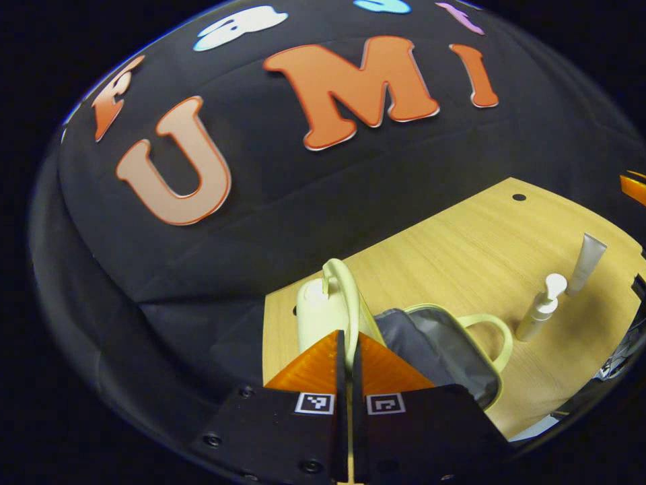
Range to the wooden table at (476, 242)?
The camera is 39.2 centimetres from the wooden table at (476, 242).
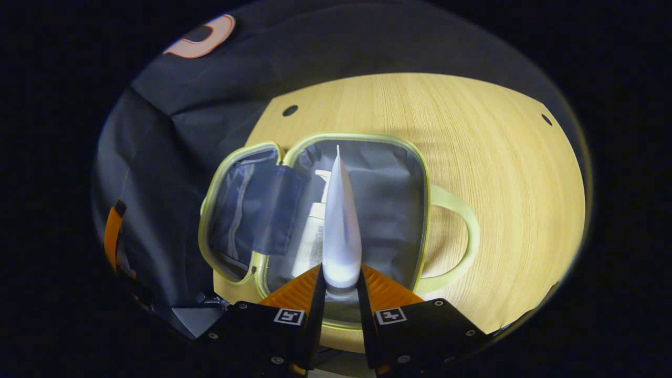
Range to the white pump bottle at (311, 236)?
The camera is 22.4 centimetres from the white pump bottle at (311, 236).
